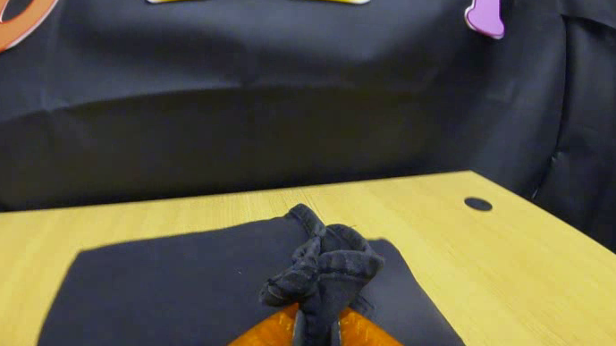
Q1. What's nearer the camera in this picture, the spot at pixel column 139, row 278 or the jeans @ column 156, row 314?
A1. The jeans @ column 156, row 314.

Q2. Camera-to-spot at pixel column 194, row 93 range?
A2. 376 mm.

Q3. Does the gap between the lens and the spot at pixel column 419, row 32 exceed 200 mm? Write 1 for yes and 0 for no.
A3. 1

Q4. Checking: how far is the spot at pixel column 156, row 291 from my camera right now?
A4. 209 mm.

